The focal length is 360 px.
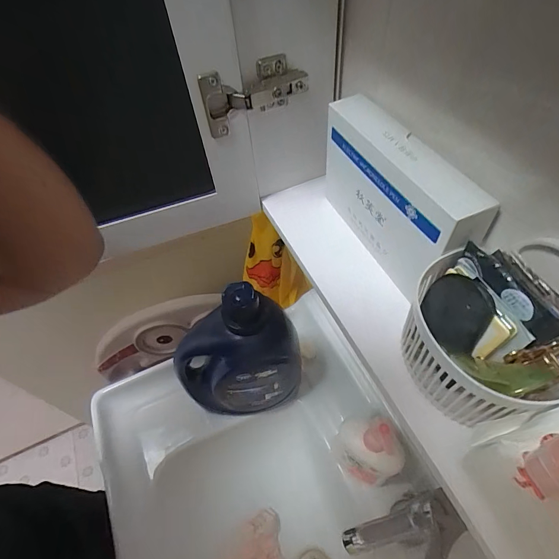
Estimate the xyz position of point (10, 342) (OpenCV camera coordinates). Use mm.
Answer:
(-649, 151, 858)

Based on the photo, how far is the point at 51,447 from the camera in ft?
4.261

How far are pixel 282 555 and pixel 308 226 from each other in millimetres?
568

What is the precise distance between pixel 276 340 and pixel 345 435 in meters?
0.173

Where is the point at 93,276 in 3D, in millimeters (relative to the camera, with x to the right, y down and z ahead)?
(-436, -8, 833)

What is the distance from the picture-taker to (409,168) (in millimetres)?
288

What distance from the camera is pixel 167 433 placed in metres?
0.633

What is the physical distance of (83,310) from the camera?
88.3 centimetres

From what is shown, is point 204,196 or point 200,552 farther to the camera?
point 200,552

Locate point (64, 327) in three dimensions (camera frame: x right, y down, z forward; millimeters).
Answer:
(-540, 120, 892)

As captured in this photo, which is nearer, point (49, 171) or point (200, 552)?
point (49, 171)

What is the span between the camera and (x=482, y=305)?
0.798 ft

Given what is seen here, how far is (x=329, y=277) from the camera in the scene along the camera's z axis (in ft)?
1.797

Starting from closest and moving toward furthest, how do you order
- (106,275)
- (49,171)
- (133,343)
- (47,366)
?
(49,171)
(133,343)
(106,275)
(47,366)

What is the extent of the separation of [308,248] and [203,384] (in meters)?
0.284

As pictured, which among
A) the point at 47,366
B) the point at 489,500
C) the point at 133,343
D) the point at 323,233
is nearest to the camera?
the point at 489,500

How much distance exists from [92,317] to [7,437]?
1.554 feet

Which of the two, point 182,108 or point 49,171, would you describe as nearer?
point 49,171

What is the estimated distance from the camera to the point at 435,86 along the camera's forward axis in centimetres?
44.3

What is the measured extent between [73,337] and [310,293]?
2.112 feet

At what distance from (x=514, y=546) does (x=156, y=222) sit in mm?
422

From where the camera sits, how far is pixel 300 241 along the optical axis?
1.669 ft

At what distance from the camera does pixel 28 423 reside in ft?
3.373
